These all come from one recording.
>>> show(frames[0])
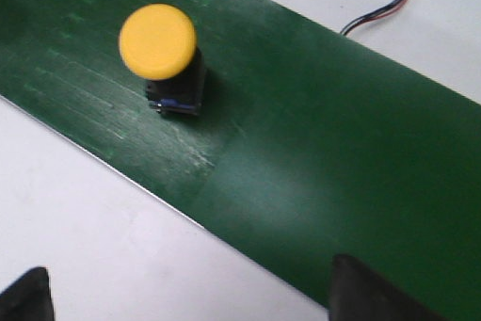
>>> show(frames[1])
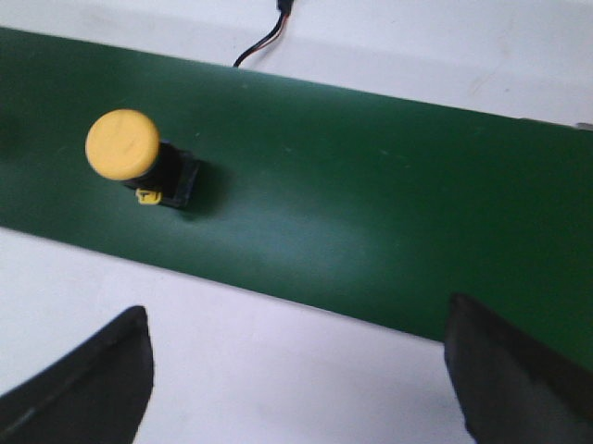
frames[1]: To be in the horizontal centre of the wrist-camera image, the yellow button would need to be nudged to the right.
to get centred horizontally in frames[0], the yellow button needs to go right.
